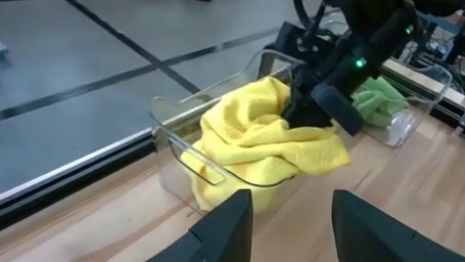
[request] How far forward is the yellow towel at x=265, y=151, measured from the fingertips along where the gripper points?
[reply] 7.6 in
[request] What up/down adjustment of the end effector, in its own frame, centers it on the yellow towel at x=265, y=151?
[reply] 2.1 in down
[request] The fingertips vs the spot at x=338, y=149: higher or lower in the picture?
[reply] lower
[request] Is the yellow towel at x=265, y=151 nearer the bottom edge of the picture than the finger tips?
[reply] no
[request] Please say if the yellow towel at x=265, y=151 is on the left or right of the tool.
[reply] left
